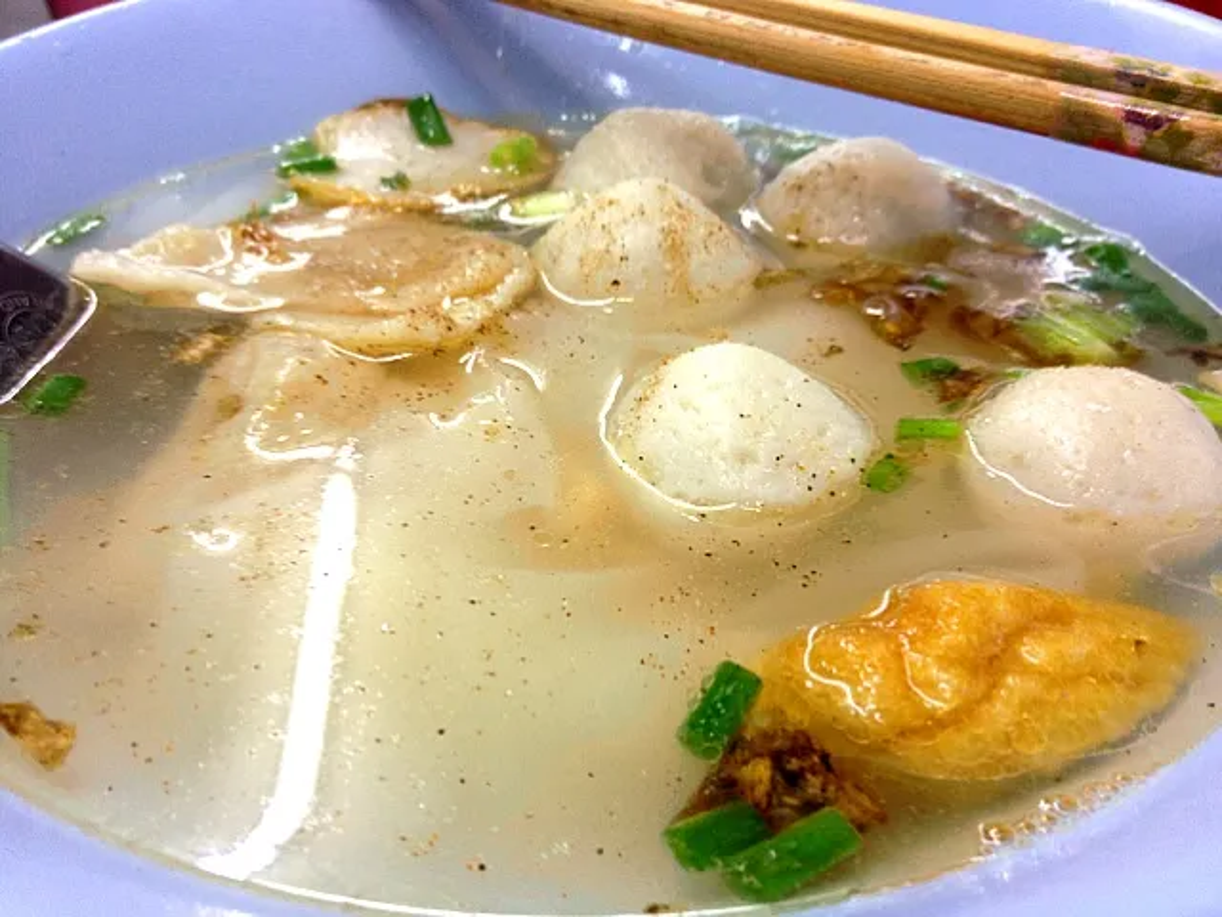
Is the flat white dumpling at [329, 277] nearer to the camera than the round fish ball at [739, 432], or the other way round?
the round fish ball
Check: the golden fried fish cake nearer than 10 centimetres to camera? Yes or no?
no
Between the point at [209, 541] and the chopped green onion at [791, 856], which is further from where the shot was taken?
the point at [209, 541]
